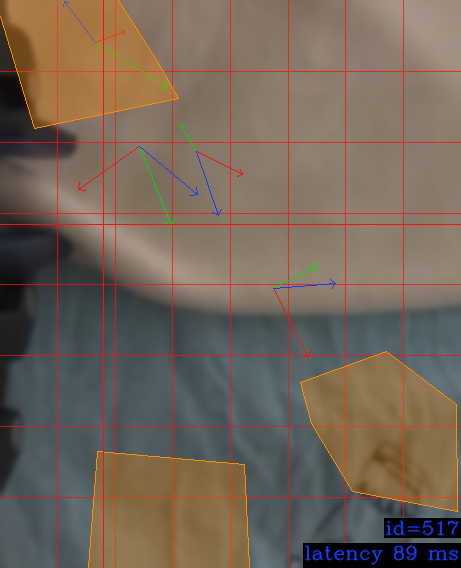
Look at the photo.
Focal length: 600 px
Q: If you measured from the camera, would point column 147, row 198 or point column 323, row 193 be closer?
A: point column 147, row 198
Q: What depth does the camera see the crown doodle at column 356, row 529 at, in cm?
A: 18.8
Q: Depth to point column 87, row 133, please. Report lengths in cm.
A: 16.9
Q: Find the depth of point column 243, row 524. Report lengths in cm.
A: 17.1
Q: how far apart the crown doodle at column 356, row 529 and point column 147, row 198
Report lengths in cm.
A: 12.8
